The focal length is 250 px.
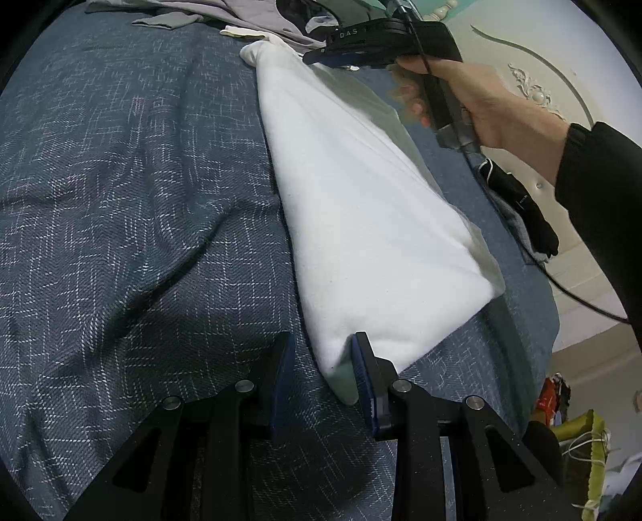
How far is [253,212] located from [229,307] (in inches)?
2.21

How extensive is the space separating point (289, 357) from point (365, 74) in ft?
2.00

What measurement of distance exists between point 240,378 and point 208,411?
0.03 m

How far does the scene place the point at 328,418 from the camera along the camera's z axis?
0.11 m

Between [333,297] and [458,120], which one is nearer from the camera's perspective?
[333,297]

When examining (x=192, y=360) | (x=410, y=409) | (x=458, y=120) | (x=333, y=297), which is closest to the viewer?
(x=410, y=409)

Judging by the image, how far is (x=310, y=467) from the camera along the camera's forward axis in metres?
0.09

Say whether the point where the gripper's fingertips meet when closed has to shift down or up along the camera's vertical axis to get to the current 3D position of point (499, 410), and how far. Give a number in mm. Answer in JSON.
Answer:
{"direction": "down", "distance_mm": 112}

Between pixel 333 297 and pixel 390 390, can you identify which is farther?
pixel 333 297

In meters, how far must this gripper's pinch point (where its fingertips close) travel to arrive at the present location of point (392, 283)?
0.05

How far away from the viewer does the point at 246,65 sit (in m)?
0.18

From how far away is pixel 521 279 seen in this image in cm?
39.6

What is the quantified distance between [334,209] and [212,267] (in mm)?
75

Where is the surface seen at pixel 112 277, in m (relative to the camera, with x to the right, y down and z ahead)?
(-0.083, 0.001, 0.075)

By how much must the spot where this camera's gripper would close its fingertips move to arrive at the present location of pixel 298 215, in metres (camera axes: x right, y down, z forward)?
(-0.011, -0.067, 0.004)

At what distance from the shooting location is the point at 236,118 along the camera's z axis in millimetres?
147

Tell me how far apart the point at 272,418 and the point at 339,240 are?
9.8cm

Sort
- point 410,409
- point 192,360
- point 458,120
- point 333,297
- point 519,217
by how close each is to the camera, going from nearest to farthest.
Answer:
1. point 410,409
2. point 192,360
3. point 333,297
4. point 458,120
5. point 519,217

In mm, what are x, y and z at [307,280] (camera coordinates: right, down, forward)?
(-6, 3, 126)

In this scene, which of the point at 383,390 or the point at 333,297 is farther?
the point at 333,297

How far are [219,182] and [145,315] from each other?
0.274 feet

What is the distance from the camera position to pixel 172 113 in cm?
10.6

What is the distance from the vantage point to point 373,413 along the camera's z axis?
0.226 ft

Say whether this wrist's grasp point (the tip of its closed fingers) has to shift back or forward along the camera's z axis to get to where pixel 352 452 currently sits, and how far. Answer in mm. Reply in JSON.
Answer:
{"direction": "back", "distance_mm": 29}

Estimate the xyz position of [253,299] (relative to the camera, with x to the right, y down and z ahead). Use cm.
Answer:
(-3.2, 1.3, 11.9)

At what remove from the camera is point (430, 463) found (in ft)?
0.14

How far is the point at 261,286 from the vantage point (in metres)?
0.12
